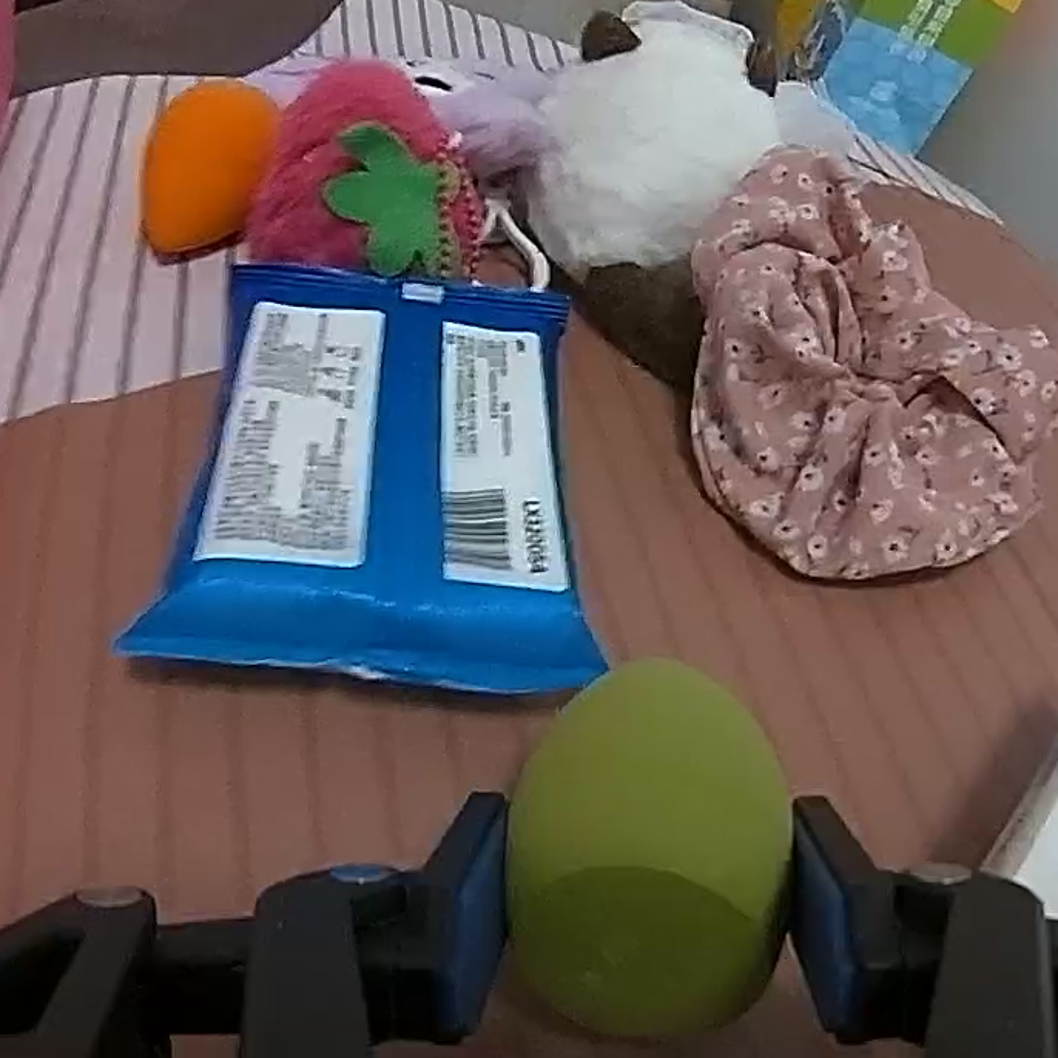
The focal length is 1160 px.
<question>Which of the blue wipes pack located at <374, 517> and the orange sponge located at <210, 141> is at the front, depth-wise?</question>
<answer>blue wipes pack</answer>
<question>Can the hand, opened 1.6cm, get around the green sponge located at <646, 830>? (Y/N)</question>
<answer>N</answer>
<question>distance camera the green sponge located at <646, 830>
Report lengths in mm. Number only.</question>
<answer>132</answer>
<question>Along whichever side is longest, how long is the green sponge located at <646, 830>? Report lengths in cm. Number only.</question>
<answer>5.0</answer>
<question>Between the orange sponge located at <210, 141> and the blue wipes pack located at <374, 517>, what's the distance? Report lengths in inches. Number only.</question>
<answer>5.3</answer>
